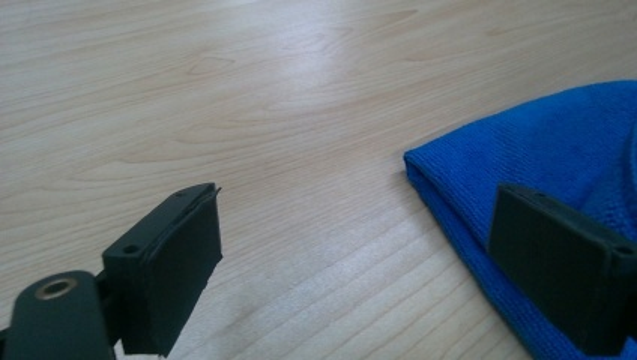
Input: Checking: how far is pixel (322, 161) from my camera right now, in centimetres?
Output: 18.2 cm
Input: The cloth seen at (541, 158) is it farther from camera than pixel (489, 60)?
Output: no
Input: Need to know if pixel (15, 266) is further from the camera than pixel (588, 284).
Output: yes
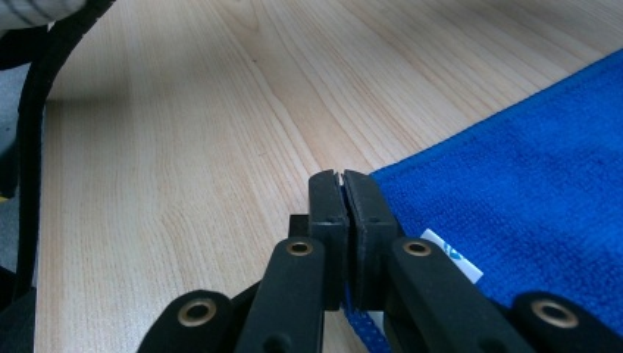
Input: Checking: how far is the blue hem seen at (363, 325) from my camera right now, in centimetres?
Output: 8.3 cm
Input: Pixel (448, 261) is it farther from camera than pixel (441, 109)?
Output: no
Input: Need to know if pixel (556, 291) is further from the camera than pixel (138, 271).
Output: no
